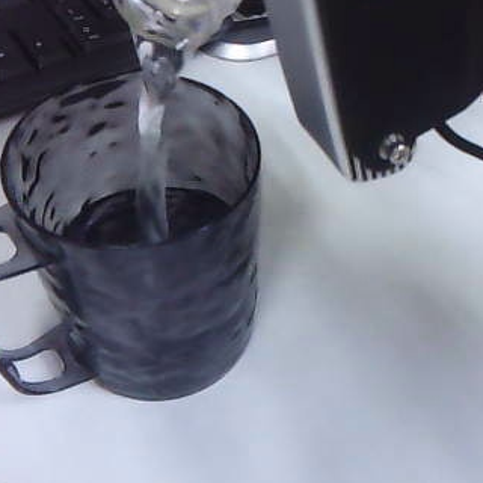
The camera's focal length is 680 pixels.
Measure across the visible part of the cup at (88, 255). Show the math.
Real size ≈ 11.0 cm
Edges: (85, 380), (94, 83)
Apparent size = √((94 − 85)² + (380 − 83)²) = 297 px
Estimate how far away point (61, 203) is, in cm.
24.2
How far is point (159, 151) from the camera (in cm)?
25.1
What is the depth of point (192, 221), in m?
0.272
